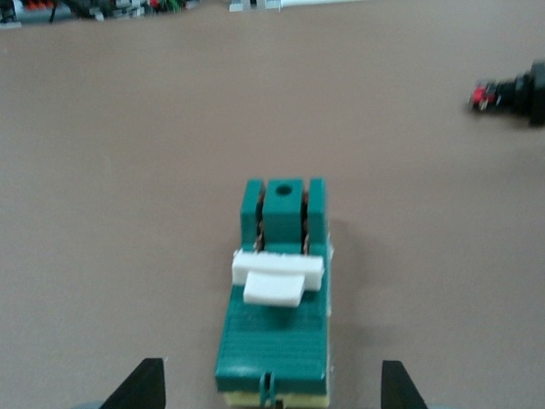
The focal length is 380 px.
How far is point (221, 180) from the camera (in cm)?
28.3
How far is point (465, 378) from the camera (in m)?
0.165
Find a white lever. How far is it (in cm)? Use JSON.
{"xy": [277, 278], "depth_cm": 15.6}
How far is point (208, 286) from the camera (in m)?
0.213
